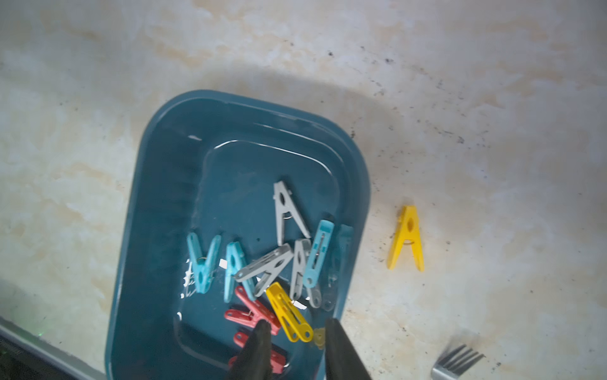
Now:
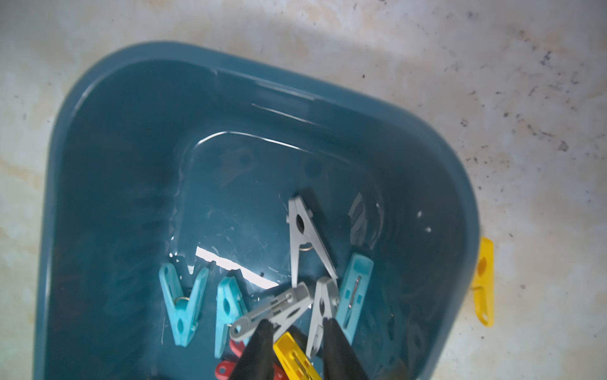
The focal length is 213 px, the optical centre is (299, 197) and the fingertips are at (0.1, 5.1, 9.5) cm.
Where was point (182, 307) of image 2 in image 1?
[202, 263]
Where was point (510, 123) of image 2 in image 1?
[422, 126]
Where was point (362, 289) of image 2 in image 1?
[325, 243]
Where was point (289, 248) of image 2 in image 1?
[275, 217]
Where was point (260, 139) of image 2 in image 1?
[256, 144]
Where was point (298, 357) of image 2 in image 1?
[283, 297]
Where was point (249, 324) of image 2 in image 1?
[248, 271]
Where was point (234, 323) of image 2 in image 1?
[237, 272]
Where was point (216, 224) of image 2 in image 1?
[226, 203]
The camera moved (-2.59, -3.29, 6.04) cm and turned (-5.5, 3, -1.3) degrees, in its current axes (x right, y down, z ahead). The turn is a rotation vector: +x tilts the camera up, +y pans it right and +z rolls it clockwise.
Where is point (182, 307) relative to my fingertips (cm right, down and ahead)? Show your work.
Match in image 1: (202, 263)
Lens distortion: small
Without the rotation = (202, 263) rotated by (5.5, -3, 1.3) degrees = (190, 240)
Disparity in y = 240 - 307 = -67 px
Pixels from centre = 240 - 197 = 43 px
Depth = (focal length * move down - pixels from centre * move ahead) / disparity = (213 * (-3.29) - 43 * 6.04) / (-67) = (-700.77 - 259.72) / (-67) = -960.49 / (-67) = 14.3 cm
Right of the camera ~ -7.9 cm
Down from the camera ~ 6.9 cm
From the fingertips = (right, down, depth) - fingertips = (-7.9, 6.9, 14.3) - (0.1, 5.1, 9.5) = (-8.0, 1.8, 4.8) cm
Between the fingers? no
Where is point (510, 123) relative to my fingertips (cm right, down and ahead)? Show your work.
Match in image 1: (422, 126)
Lens distortion: small
Without the rotation = (422, 126) rotated by (5.5, -3, 1.3) degrees = (413, 108)
Disparity in x = 413 - 510 = -97 px
Pixels from centre = 413 - 299 = 114 px
Depth = (focal length * move right - pixels from centre * move ahead) / disparity = (213 * (-2.59) - 114 * 6.04) / (-97) = (-551.67 - 688.56) / (-97) = -1240.23 / (-97) = 12.8 cm
Right of the camera ~ 12.7 cm
Down from the camera ~ -4.2 cm
From the fingertips = (right, down, depth) - fingertips = (12.7, -4.2, 12.8) - (0.1, 5.1, 9.5) = (12.6, -9.3, 3.3) cm
Between the fingers? no
